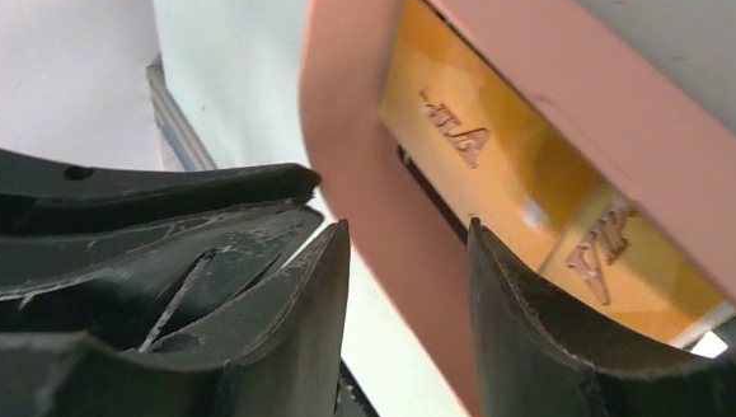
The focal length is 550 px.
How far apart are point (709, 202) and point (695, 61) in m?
0.041

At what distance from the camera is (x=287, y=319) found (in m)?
0.084

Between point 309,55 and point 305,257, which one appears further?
point 309,55

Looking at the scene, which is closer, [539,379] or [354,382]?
[539,379]

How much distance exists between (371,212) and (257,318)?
109mm

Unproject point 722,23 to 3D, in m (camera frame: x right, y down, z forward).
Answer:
(0.073, -0.038, 0.104)

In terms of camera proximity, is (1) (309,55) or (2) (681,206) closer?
(2) (681,206)

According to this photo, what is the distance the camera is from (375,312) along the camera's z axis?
0.309 metres

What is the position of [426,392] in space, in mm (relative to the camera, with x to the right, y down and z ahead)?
(31, 94, 288)

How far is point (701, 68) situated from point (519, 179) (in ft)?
0.169

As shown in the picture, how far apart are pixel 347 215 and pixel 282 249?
0.080 feet

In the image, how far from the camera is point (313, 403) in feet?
0.314

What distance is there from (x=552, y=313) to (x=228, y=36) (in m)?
0.326

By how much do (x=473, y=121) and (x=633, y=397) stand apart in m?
0.118

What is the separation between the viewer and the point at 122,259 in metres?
0.172

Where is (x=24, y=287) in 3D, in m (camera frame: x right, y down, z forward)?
(-0.097, 0.022, 0.165)

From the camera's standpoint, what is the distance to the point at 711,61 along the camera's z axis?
108 millimetres

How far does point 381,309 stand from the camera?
30.0 cm

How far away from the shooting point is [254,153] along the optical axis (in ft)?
1.294

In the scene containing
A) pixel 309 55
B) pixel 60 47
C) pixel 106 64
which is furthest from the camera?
pixel 106 64

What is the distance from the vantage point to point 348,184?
0.194 m

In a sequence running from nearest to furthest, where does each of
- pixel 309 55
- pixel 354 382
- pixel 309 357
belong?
1. pixel 309 357
2. pixel 309 55
3. pixel 354 382

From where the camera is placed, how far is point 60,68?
1.838 ft
